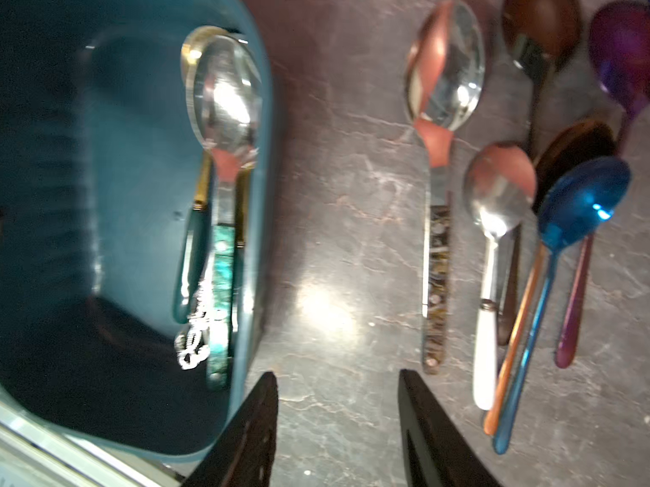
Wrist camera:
1. In normalised coordinates running from -1 at the left edge to +1 at the right edge, is the large steel spoon at 448,53's horizontal coordinate positive or negative?
positive
2. As a diptych made by cutting this image in two, which panel omits the part of the dark teal storage box at 67,140, right or left?
right
3. To push the large steel spoon at 448,53 toward the gripper, which side of it should your hand go on, left or right, as seen from the camera?
right
4. If the picture stays fixed, which way must the frame move to put the dark teal storage box at 67,140 in the centre, left or right?
left
